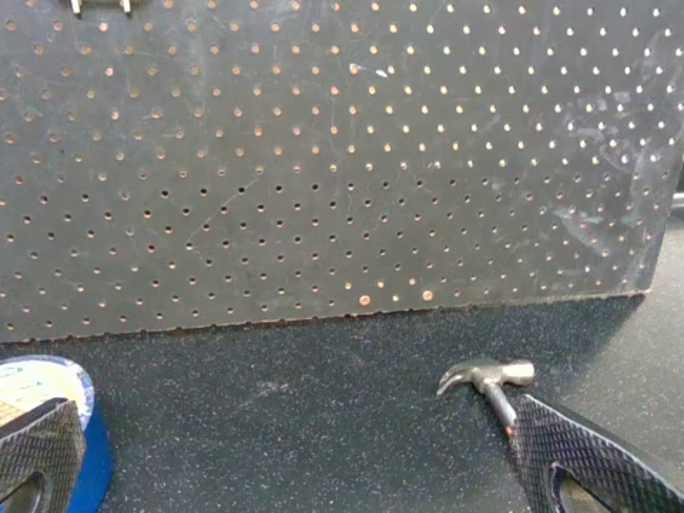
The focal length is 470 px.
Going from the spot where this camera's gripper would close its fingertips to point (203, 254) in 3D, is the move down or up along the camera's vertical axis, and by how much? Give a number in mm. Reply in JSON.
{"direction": "up", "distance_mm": 33}

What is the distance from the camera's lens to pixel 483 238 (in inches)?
14.64

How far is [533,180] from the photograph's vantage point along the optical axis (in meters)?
0.366

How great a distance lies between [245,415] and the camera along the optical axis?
0.278 meters

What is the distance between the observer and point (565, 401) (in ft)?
1.022

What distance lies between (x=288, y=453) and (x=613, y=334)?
27.1 cm

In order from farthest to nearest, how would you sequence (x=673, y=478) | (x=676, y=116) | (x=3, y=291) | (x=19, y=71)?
(x=676, y=116)
(x=3, y=291)
(x=19, y=71)
(x=673, y=478)

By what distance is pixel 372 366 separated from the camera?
0.325m

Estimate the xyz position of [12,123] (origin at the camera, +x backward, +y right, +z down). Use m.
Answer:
(-0.266, -0.201, -0.081)

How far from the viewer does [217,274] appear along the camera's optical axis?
0.330 meters

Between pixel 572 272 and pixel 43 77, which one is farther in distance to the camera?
pixel 572 272

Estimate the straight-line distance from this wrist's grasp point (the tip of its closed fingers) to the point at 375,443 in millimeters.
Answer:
190

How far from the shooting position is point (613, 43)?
1.141 feet

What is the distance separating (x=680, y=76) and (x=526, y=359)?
0.241 metres

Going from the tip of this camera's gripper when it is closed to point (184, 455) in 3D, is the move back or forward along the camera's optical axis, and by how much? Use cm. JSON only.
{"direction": "forward", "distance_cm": 15.2}

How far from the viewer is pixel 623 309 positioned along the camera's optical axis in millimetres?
409

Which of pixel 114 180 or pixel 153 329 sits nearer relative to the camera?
pixel 114 180

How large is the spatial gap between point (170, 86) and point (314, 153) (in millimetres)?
101

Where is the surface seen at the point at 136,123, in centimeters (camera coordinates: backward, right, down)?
(-28.3, -13.0, -8.4)

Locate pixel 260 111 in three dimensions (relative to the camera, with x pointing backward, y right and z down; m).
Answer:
(-0.299, -0.053, -0.094)

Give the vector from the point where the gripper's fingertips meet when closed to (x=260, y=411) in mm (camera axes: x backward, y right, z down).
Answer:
(-184, -41, 64)

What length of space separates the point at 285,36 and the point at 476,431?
0.875 ft

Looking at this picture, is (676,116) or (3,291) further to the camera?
(676,116)

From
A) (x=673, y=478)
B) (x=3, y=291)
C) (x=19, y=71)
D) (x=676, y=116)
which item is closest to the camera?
(x=673, y=478)

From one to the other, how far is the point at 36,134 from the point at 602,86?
38.8 centimetres

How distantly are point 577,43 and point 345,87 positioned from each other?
0.553 ft

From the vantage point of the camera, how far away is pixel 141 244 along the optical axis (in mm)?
310
